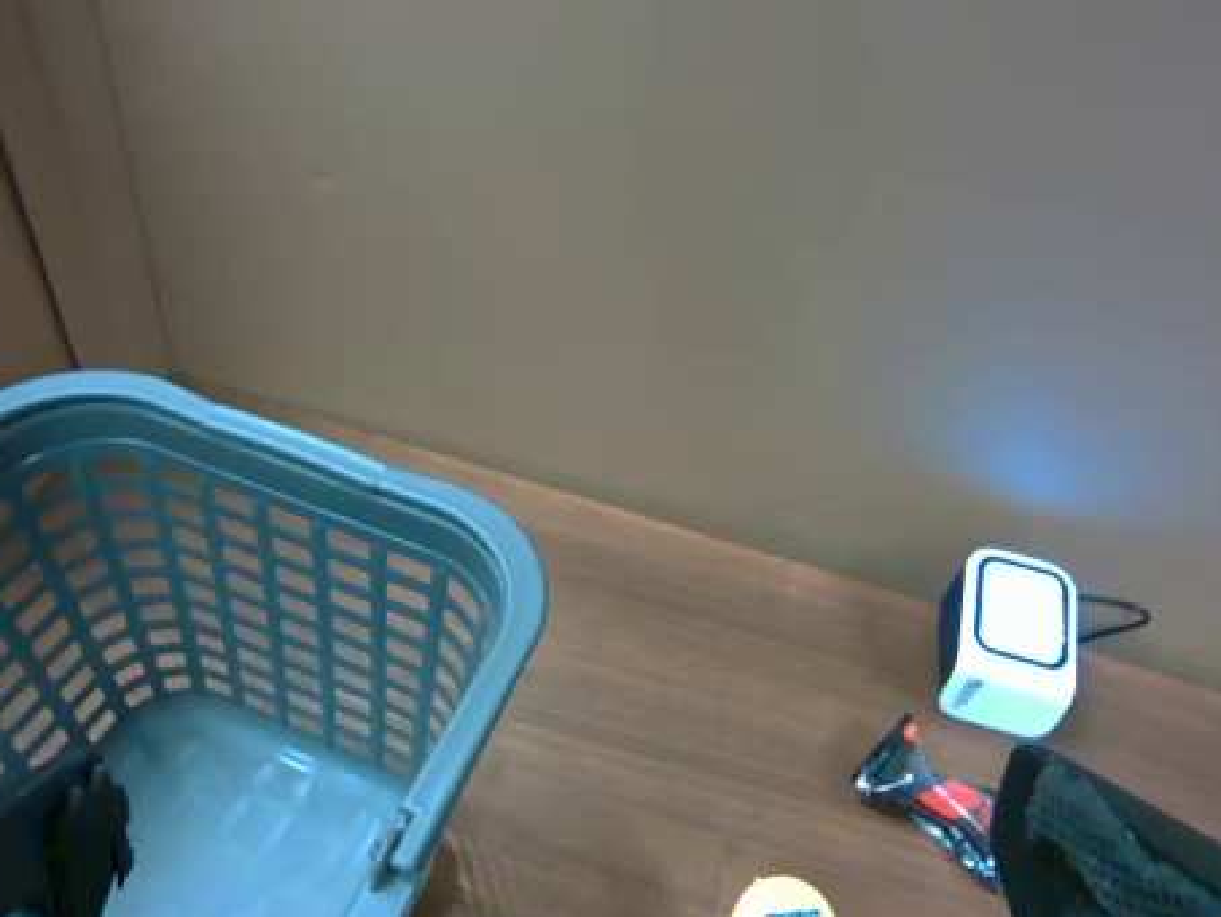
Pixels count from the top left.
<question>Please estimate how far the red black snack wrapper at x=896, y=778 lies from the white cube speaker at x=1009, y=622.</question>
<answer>16 centimetres</answer>
